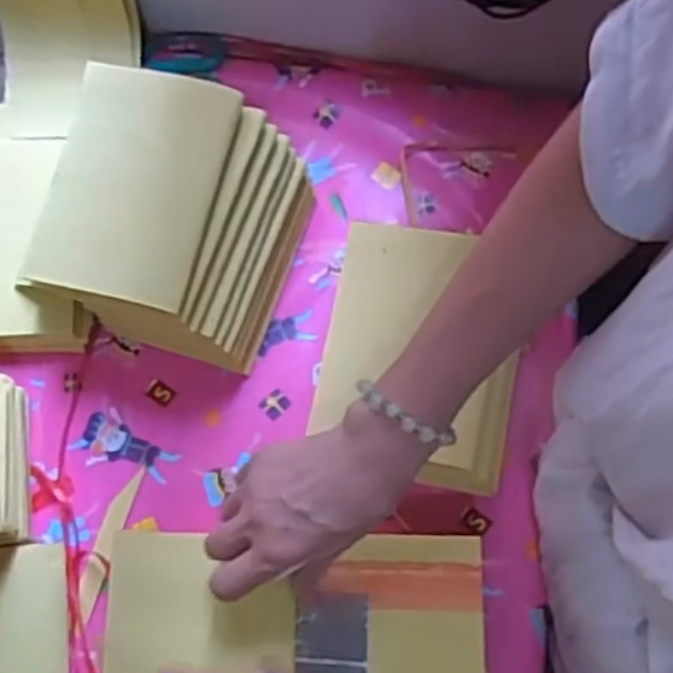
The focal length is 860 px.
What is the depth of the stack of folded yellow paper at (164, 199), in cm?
61.2
